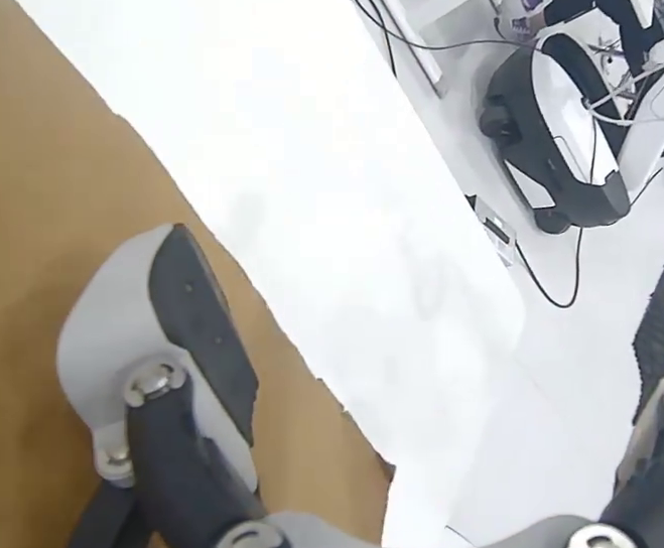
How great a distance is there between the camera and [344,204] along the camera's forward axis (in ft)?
1.20

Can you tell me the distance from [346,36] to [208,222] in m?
0.21

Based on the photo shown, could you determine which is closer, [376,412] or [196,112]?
[196,112]

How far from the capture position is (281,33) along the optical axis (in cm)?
35.1

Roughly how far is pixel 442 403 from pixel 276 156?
0.24 metres

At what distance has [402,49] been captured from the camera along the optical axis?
1.46m

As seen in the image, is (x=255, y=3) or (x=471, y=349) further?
(x=471, y=349)

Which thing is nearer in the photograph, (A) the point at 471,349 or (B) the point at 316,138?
(B) the point at 316,138

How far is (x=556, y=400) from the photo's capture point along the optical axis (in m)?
1.77

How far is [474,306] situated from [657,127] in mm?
1396

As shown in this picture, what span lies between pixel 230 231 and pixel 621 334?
2424 mm

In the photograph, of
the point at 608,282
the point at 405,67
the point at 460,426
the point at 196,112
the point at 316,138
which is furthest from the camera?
the point at 608,282

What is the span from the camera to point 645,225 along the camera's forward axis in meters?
2.62

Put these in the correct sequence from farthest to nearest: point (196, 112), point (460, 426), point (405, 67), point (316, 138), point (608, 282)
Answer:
1. point (608, 282)
2. point (405, 67)
3. point (460, 426)
4. point (316, 138)
5. point (196, 112)

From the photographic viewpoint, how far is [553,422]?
5.704ft

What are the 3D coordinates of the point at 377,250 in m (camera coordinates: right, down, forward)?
(0.036, -0.019, 0.383)

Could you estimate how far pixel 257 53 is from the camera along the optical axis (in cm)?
33.5

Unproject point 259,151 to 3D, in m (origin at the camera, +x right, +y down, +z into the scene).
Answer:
(-0.047, -0.081, 0.325)

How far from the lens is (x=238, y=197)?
311mm

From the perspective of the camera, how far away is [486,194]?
161.1cm

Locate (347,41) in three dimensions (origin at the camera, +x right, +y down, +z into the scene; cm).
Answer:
(1.1, -19.4, 39.3)

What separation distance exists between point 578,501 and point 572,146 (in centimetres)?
136.2

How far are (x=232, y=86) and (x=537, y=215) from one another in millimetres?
1665
